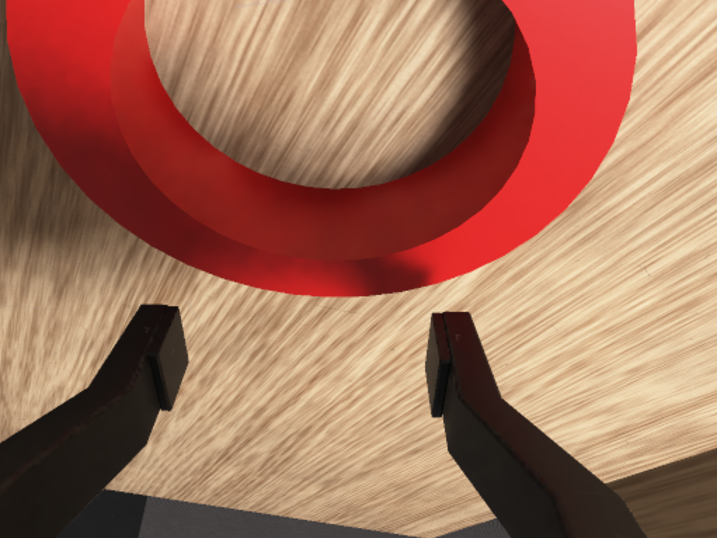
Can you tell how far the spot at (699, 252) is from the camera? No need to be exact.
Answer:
~17 cm
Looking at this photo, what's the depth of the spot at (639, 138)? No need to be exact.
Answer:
~14 cm
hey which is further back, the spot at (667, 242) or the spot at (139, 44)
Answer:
the spot at (667, 242)
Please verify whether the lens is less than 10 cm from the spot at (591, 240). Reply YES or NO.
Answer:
NO
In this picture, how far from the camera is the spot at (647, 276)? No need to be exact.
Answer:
~18 cm
